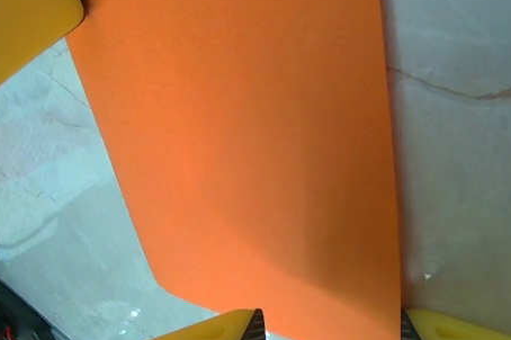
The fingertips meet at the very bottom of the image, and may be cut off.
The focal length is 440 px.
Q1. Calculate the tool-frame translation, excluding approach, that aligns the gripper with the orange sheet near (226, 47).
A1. Left by 2.0 centimeters and up by 5.5 centimeters.

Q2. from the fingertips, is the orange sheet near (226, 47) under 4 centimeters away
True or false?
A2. False.

